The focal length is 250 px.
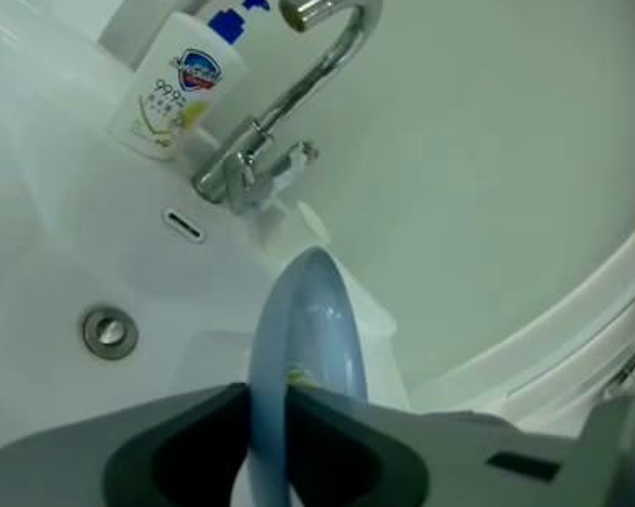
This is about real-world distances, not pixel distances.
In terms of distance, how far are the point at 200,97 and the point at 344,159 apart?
33.8 cm

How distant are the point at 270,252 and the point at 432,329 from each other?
2.602 ft

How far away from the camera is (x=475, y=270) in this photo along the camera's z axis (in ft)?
2.42

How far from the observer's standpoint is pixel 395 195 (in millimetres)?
555

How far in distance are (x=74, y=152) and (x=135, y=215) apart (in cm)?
9.5

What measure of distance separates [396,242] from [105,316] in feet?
2.01

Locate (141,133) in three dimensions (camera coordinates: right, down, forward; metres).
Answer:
(-0.169, -0.125, 0.193)

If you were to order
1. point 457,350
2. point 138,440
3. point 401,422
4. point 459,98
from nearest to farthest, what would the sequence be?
point 138,440, point 401,422, point 459,98, point 457,350

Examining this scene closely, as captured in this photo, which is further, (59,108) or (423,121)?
(423,121)

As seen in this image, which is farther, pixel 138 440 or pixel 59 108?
pixel 59 108

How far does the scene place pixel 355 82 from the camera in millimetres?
414

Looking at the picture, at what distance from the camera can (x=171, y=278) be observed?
0.27m

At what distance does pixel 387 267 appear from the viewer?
2.205 feet

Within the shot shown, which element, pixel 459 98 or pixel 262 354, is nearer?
pixel 262 354

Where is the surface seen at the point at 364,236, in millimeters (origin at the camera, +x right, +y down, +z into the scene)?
(112, -41, 603)

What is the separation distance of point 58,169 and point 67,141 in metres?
0.03

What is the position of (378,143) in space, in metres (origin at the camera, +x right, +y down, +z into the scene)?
(0.128, -0.221, 0.485)

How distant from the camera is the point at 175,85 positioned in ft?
0.58

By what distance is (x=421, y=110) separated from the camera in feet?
1.50

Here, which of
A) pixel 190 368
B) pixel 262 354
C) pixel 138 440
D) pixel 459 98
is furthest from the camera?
pixel 459 98

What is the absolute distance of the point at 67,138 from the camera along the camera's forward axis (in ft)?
0.52

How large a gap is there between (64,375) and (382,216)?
621 millimetres

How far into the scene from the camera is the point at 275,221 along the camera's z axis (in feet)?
1.09
